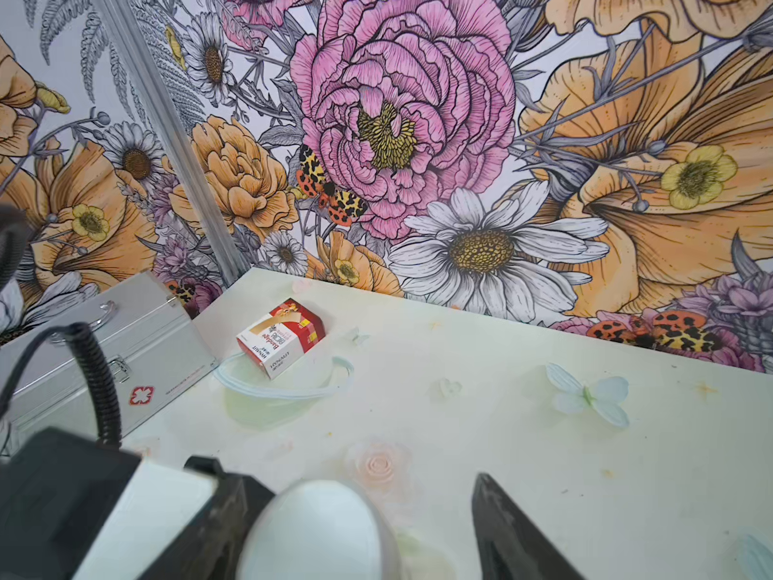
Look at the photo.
Q: Let's figure out how wide the red-and-white bandage box is. Use cm.
A: Approximately 13.0 cm.
Q: Work out how far the red-and-white bandage box is from the camera's viewpoint. Use cm.
A: Approximately 59.4 cm.
